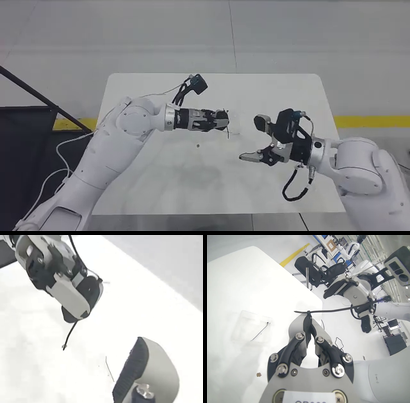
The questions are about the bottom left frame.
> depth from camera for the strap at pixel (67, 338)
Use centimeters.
40.4cm
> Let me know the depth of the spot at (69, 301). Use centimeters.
18.6cm
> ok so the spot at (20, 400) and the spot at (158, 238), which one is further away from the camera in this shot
the spot at (158, 238)
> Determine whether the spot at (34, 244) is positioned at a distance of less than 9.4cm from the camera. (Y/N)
N
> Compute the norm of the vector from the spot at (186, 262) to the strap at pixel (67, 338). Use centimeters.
132.6cm
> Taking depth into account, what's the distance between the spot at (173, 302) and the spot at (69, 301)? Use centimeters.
38.1cm
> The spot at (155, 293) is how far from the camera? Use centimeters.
51.5cm
